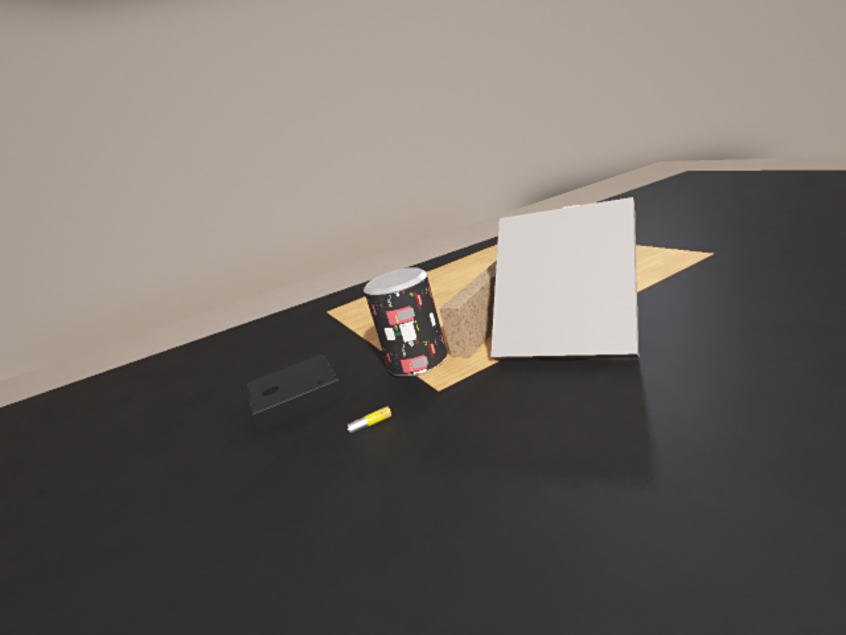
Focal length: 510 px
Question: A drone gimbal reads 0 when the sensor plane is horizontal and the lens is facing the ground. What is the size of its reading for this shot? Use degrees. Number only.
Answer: 70

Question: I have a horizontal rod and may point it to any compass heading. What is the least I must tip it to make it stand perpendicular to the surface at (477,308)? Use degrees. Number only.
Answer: 0

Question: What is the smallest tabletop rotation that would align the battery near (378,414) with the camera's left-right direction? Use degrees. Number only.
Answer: 24

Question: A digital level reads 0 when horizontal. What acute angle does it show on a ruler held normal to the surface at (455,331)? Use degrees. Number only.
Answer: 0

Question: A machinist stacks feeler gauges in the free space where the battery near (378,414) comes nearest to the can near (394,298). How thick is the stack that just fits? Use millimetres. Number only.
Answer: 68

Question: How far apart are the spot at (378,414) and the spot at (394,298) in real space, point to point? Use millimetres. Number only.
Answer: 124

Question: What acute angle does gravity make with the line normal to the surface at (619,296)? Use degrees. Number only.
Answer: 47

